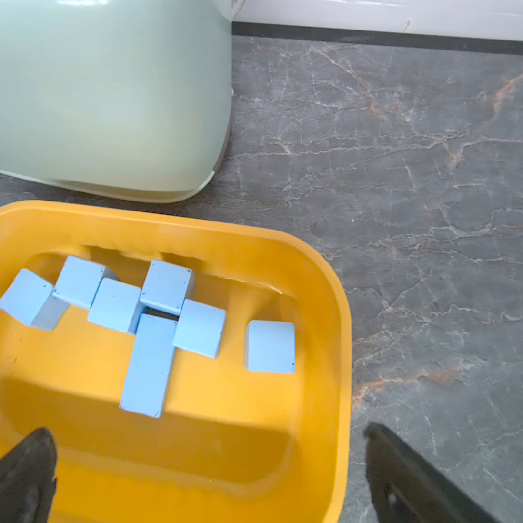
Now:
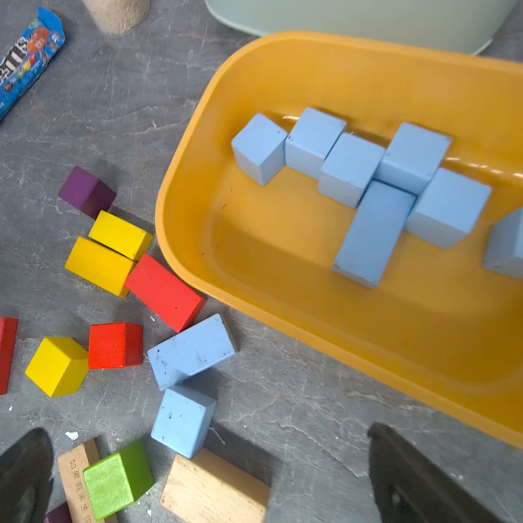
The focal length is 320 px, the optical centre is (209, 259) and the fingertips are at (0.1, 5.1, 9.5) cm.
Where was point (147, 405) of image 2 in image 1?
out of view
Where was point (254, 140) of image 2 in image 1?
[21, 298]
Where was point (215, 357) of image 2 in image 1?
out of view
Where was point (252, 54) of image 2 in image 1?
out of view
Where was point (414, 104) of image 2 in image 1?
[160, 240]
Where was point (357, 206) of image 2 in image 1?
[139, 332]
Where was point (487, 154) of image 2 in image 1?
[229, 270]
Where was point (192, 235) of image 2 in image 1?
out of view
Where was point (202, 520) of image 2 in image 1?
out of view
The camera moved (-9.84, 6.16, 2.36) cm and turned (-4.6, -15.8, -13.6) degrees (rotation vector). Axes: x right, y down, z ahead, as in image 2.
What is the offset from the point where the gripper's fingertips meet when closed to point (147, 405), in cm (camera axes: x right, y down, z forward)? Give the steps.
Same point in image 1: out of view, so can't triangulate
Estimated depth ≈ 23.9 cm
Right of the camera ≈ -4.6 cm
Down from the camera ≈ 10.2 cm
From the fingertips = (right, down, depth) − fingertips = (-4.6, 10.2, 23.9) − (0.1, 5.1, 9.5) = (-4.7, 5.1, 14.4) cm
Between the fingers? no
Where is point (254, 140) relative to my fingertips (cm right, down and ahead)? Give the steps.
Same point in image 1: (21, 298)
Lens distortion: small
Without the rotation = (21, 298) rotated by (4.6, 15.8, 13.6) degrees = (125, 239)
Shift in x = 125 − 254 = -129 px
Pixels from centre = 125 − 209 = -84 px
Depth = (focal length × move right − pixels from centre × move ahead) / shift = (320 × (-9.84) − (-84) × 2.36) / (-129) = (-3148.8 − (-198.24)) / (-129) = -2950.56 / (-129) = 22.9 cm
Right of the camera ≈ 3.3 cm
Down from the camera ≈ -8.0 cm
From the fingertips = (right, down, depth) − fingertips = (3.3, -8.0, 22.9) − (0.1, 5.1, 9.5) = (3.2, -13.1, 13.4) cm
Between the fingers? no
